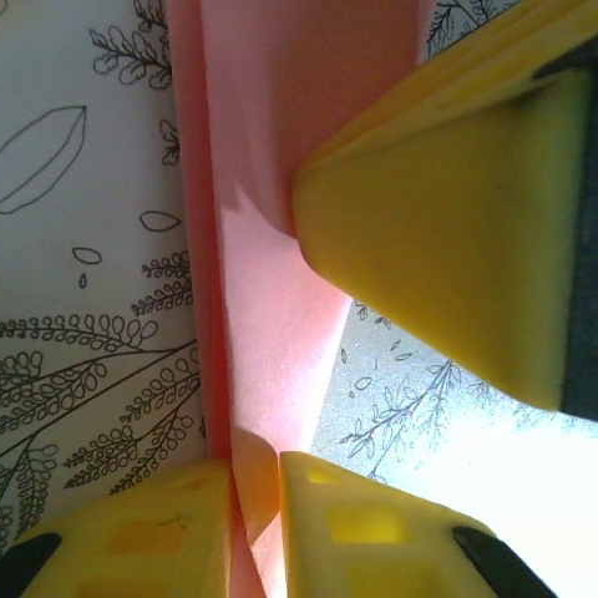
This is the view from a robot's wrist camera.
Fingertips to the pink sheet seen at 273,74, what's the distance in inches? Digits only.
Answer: 2.9
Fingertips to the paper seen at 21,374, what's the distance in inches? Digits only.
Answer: 1.9
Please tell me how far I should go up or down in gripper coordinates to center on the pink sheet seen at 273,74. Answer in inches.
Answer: up by 2.8
